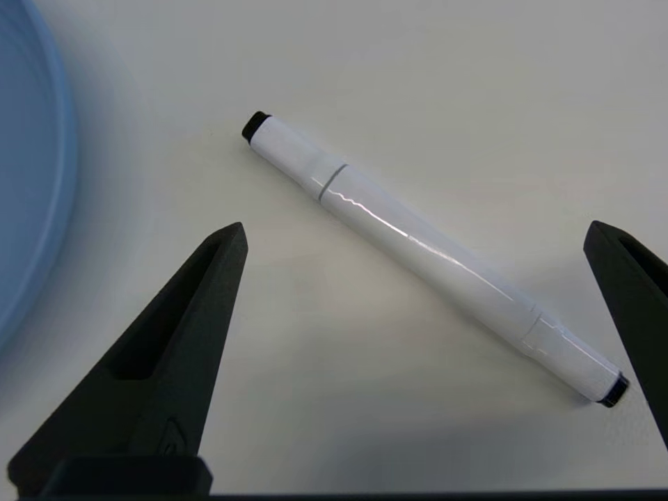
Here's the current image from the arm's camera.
Which side should I shove the blue plate at [5, 117] from, left or right, so it slides out of the frame across the closer side edge?
1. right
2. left
1

Does the blue plate at [5, 117] come after or before the image centre in a left-to-right scan?
1. before
2. after
1

